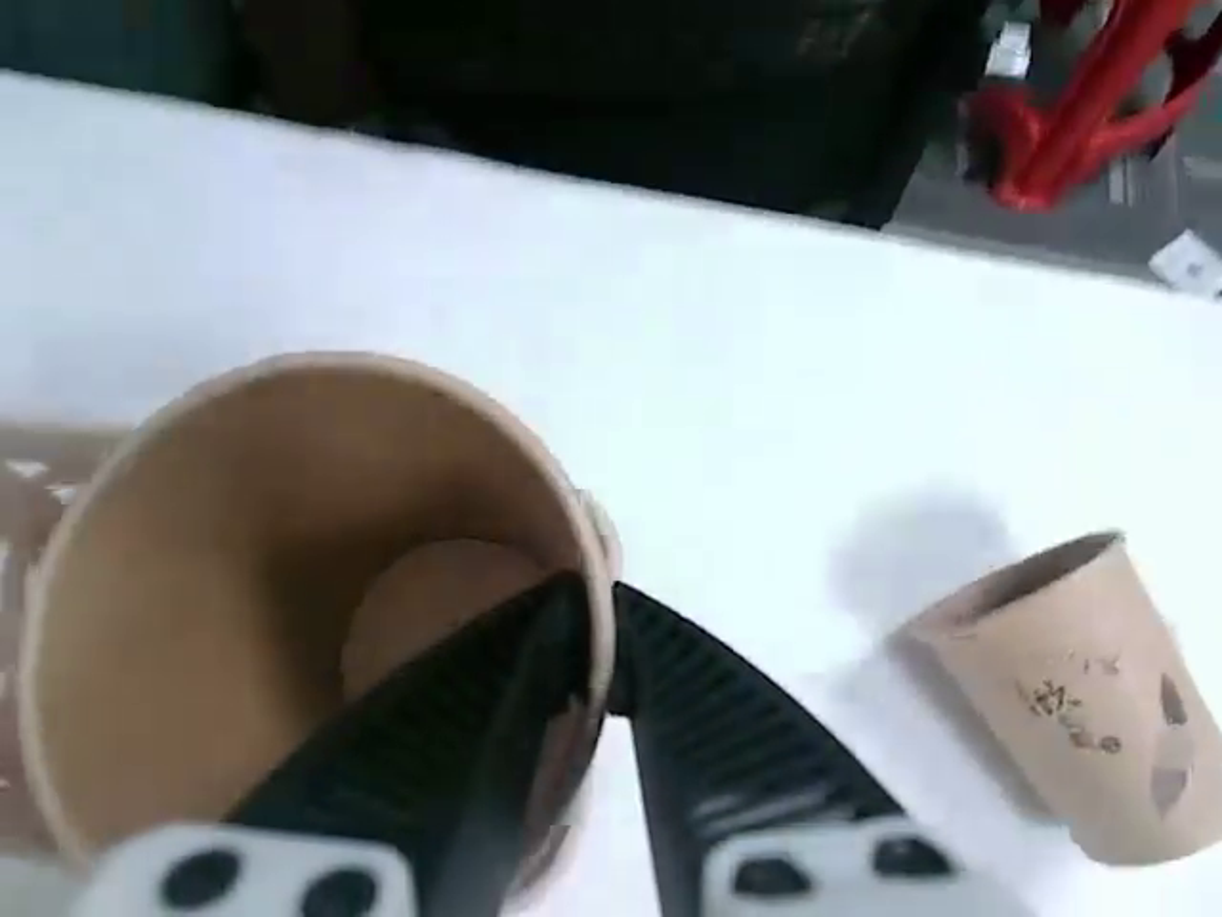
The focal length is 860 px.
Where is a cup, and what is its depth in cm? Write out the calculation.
Position in the image: (1058, 648)
Edge pixels: (1010, 753), (1184, 666)
Span in pixels = √((1184 - 1010)² + (753 - 666)²) = 195 px
Actual span ≈ 5.6 cm
Depth = focal length × actual span / span in pixels = 860 × 5.6 / 195 = 24.7 cm
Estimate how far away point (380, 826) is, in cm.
8.2
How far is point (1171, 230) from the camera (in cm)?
142.8
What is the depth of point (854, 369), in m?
0.354
